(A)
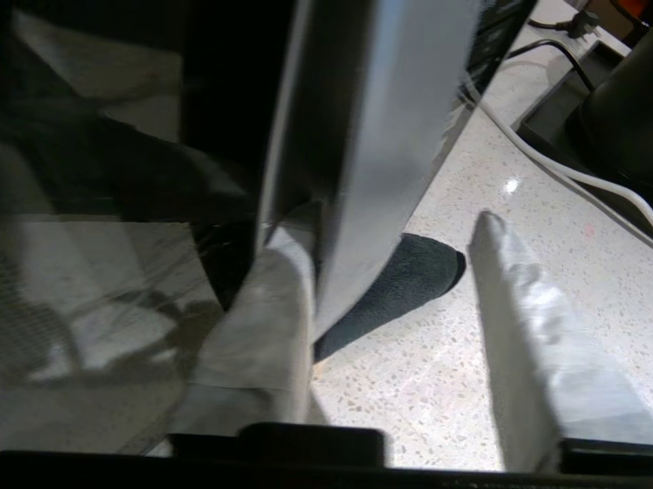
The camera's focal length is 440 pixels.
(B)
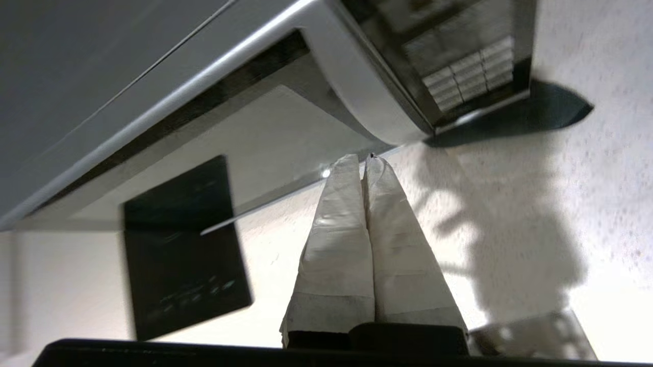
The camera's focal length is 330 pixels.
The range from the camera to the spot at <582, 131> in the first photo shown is 0.395 m.
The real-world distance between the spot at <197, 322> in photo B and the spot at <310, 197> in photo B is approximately 0.296 m.
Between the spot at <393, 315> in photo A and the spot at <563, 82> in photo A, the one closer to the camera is the spot at <393, 315> in photo A.
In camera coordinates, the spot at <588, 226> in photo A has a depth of 0.363 m.
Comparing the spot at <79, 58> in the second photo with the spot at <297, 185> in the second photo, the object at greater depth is the spot at <297, 185> in the second photo.
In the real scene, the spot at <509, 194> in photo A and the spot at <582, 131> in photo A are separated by 0.114 m, point to point.
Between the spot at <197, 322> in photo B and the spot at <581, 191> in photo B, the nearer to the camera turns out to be the spot at <581, 191> in photo B.
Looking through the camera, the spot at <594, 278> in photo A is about 0.335 m away.
